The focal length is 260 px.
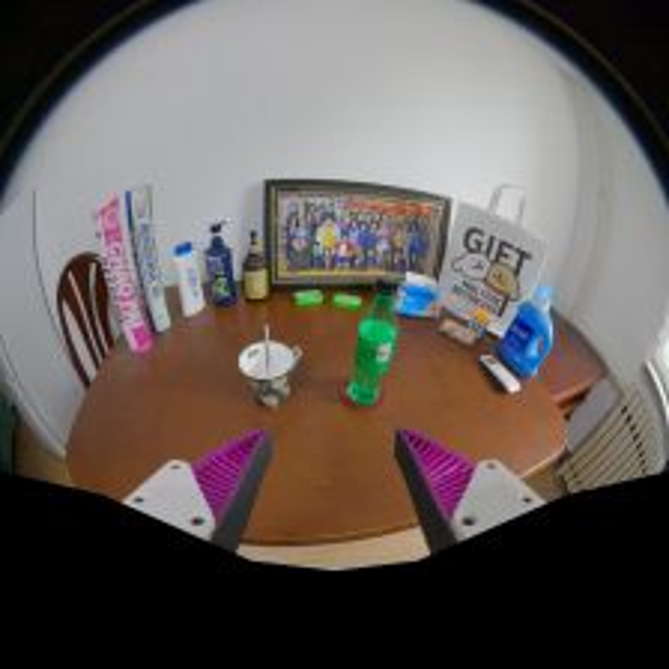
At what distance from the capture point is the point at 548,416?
0.451 m

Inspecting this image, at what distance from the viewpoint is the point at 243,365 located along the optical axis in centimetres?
42.6

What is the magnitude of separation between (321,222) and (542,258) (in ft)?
2.173

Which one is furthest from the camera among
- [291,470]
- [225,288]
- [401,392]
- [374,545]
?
[374,545]

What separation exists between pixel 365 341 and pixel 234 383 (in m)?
0.289

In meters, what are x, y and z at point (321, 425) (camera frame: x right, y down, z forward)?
(-0.025, 0.162, 0.441)

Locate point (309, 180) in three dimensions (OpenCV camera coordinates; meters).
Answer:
(-0.075, -0.443, 0.663)

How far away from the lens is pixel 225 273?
667mm

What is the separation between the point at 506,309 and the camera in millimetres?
652

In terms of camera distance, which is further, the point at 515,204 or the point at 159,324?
the point at 515,204

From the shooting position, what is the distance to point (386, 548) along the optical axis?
0.911 meters

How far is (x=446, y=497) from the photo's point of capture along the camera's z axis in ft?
0.258

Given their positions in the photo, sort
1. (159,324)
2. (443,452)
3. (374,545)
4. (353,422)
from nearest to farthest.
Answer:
1. (443,452)
2. (353,422)
3. (159,324)
4. (374,545)

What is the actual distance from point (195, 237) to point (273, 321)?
0.420 metres

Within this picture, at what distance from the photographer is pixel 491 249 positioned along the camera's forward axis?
630 millimetres

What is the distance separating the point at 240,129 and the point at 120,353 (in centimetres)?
73.1

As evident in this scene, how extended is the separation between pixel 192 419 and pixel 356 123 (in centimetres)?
90.4

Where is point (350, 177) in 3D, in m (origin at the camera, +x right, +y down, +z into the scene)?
(0.051, -0.499, 0.730)

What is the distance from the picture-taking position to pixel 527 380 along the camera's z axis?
553mm

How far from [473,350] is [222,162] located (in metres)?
0.924

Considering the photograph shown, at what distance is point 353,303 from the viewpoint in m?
0.753

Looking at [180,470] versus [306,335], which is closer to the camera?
[180,470]

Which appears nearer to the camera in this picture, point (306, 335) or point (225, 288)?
point (306, 335)
